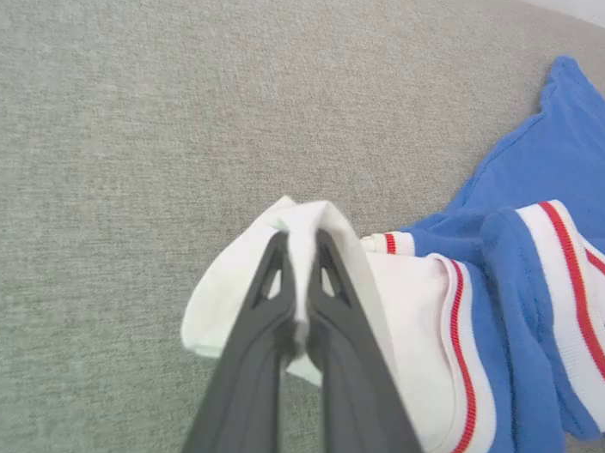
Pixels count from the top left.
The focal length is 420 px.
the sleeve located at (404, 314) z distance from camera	15.5 centimeters.
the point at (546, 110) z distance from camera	29.9 centimeters.
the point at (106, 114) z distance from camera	17.0 centimeters.
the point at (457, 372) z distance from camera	14.9 centimeters.
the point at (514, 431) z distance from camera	15.4 centimeters.
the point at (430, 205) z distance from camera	21.2 centimeters.
